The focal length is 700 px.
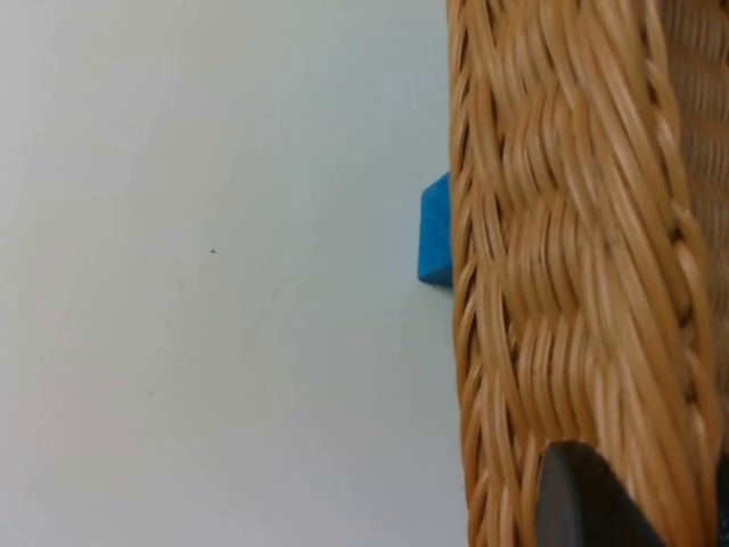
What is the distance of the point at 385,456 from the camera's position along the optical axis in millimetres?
340

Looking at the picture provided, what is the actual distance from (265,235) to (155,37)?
0.368 feet

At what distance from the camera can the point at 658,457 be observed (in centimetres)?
10.6

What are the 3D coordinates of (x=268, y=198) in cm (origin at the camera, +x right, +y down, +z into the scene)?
(-5.0, -4.4, 35.0)

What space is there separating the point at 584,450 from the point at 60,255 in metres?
0.259

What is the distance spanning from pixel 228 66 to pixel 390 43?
10.0cm

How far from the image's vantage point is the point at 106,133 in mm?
326

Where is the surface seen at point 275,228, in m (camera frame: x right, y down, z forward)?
(-0.047, -0.029, 0.347)

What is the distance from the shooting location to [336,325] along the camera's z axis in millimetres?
347

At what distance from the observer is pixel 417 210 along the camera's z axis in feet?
1.260

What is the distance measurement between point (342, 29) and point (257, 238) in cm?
13.8

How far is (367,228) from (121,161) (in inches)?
4.91

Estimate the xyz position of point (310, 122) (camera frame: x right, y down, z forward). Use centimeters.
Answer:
(-3.1, -8.7, 37.1)

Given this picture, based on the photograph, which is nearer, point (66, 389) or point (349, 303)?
point (66, 389)

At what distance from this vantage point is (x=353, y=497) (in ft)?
1.078

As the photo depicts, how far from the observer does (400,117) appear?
396 millimetres

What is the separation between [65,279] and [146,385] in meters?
0.057

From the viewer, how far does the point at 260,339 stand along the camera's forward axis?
1.082ft

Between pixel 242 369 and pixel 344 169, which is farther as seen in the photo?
pixel 344 169

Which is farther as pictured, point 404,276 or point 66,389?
point 404,276

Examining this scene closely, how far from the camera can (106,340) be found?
11.91 inches
